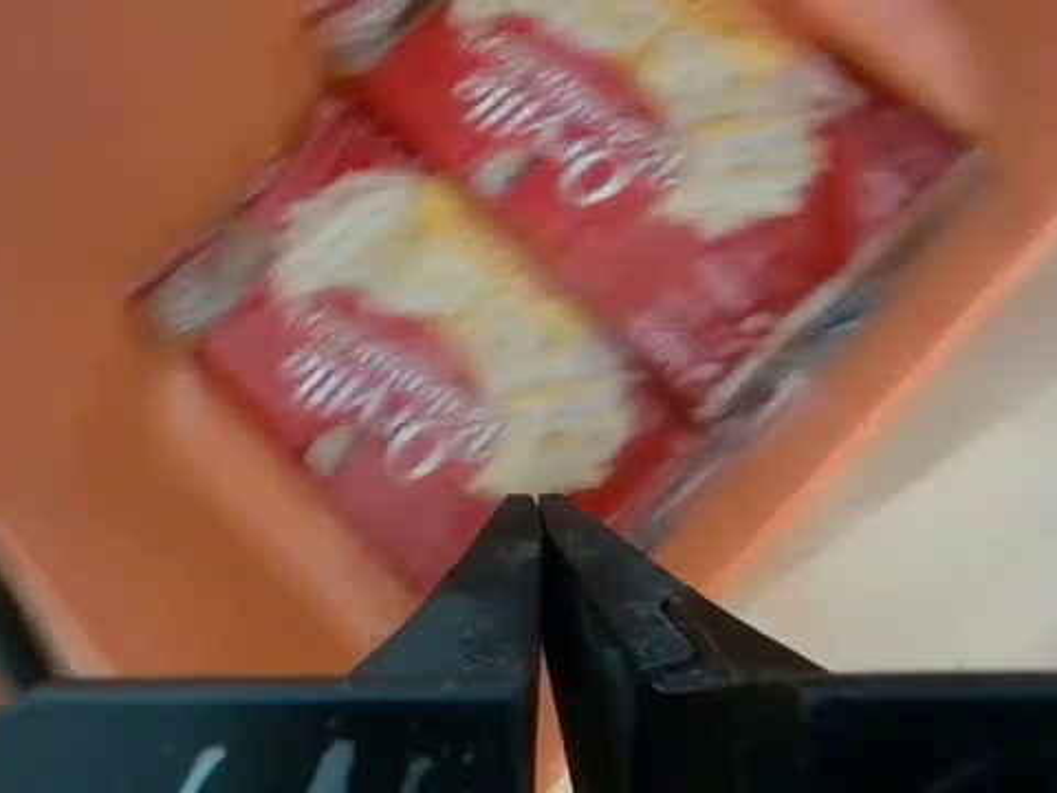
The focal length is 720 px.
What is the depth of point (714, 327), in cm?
17.6
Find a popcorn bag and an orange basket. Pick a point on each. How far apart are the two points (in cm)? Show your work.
Popcorn bag: pixel (434, 384), depth ≈ 18.8 cm
Orange basket: pixel (18, 142), depth ≈ 17.2 cm
Gap in the image plane ≈ 11.6 cm
Depth gap = 18.8 - 17.2 = 1.6 cm
Straight-line distance = √(gap in the image plane² + depth gap²) = √(11.6² + 1.6²) = 11.7 cm
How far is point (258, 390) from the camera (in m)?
0.20
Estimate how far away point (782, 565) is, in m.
0.18
